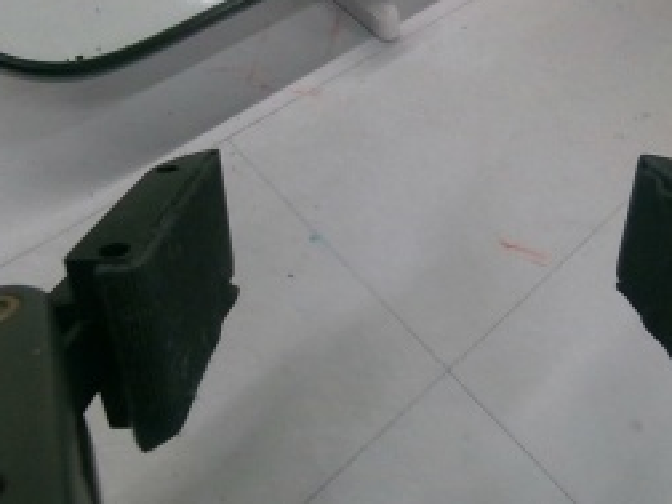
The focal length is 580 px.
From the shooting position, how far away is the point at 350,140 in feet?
0.581

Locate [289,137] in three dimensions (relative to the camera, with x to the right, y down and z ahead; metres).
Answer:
(-0.014, -0.035, 0.177)

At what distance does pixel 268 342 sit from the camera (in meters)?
0.145

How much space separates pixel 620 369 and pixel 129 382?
11.9 cm

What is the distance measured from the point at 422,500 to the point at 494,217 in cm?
8.0

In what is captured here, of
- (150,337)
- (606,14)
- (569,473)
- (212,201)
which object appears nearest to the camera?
(150,337)

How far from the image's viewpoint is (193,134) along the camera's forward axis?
17.6 cm

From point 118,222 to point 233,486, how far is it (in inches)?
2.77

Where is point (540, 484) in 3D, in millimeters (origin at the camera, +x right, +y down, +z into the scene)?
(47, 53, 129)

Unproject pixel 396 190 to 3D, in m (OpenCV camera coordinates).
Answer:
(0.018, -0.018, 0.168)

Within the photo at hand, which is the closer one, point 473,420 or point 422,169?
point 473,420

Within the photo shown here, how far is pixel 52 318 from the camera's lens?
0.075m

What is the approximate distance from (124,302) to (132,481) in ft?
0.229

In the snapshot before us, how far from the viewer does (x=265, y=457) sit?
0.131 metres

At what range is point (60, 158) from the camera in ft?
0.560

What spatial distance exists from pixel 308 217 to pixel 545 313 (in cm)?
7.0

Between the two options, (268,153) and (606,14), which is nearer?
(268,153)

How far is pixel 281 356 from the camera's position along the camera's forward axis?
0.143 metres

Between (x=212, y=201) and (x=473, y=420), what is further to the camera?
(x=473, y=420)

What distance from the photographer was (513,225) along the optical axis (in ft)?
0.537

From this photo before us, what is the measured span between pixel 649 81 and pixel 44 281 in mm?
200

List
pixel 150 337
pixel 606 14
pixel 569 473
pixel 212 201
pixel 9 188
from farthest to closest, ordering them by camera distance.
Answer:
pixel 606 14 > pixel 9 188 > pixel 569 473 > pixel 212 201 > pixel 150 337

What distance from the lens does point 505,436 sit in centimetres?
13.4
